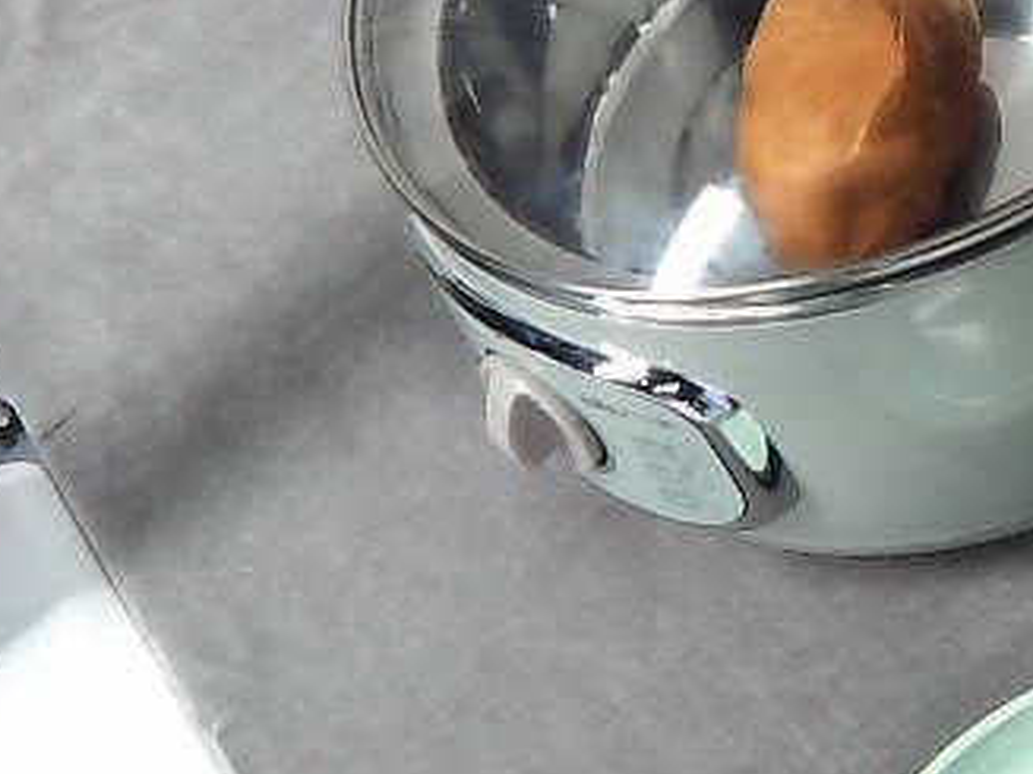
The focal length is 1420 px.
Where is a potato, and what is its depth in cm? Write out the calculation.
Position in the image: (863, 58)
Edges: (742, 93), (979, 104)
Apparent size = sqrt((979 - 742)^2 + (104 - 93)^2) = 237 px
Real size ≈ 6.2 cm
Distance = focal length * real size / apparent size = 1420 * 6.2 / 237 = 37.1 cm
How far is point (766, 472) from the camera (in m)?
0.33
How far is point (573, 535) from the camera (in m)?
0.44
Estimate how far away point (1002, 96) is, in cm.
41.8
